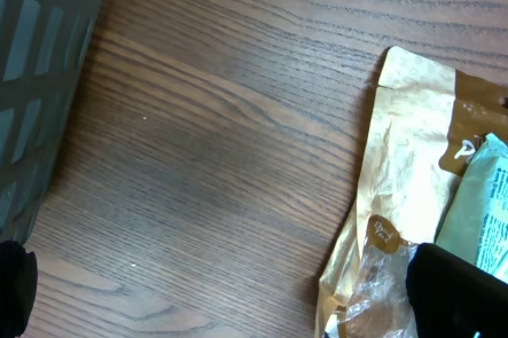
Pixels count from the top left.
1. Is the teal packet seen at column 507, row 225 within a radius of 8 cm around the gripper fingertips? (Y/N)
N
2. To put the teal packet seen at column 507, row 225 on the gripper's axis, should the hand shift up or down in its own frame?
down
